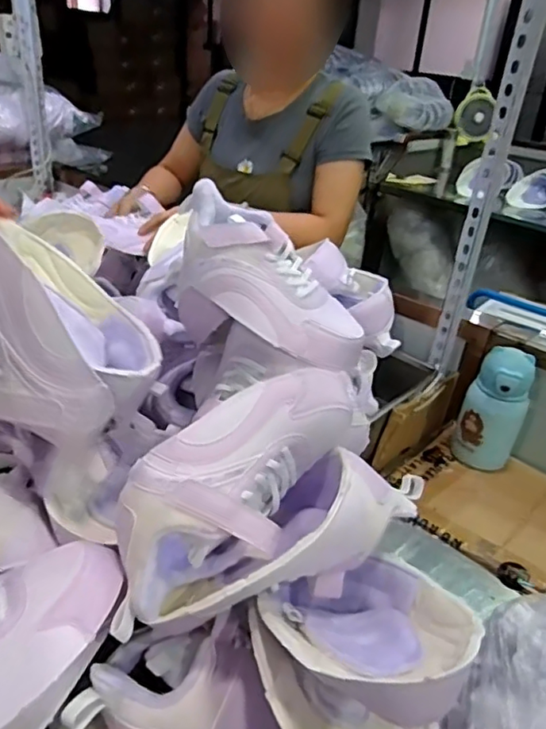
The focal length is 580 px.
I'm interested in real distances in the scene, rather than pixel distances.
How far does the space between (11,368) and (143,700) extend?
27.3 centimetres

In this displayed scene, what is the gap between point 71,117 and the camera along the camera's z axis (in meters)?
1.62

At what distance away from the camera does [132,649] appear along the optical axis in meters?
0.47

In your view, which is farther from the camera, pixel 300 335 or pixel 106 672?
pixel 300 335

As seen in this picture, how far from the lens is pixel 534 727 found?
385 mm

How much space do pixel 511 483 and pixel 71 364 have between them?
629mm

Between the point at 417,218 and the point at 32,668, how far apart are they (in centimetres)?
259.4

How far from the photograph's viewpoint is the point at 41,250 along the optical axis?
0.58 metres

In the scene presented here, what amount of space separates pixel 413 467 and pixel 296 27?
81.7cm

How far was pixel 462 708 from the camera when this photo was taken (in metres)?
0.46

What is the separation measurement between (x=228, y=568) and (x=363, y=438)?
0.679 ft

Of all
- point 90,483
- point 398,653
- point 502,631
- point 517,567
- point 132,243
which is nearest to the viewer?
point 398,653

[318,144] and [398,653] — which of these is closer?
[398,653]

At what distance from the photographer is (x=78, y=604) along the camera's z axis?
1.381ft

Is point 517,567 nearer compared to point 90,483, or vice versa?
point 90,483

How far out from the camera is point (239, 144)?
114.9 cm

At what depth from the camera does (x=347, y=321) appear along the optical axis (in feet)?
1.97

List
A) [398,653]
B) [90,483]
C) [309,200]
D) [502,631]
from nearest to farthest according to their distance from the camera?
[398,653] < [502,631] < [90,483] < [309,200]

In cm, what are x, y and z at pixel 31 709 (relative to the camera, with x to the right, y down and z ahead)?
(-16.3, 23.2, 38.8)

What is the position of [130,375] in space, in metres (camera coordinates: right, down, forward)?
(-0.129, 0.010, 0.521)

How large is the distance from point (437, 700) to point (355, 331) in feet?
1.16

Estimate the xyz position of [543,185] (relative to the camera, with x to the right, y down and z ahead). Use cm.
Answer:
(115.9, -76.8, 247.4)

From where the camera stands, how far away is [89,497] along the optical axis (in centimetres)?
58.9
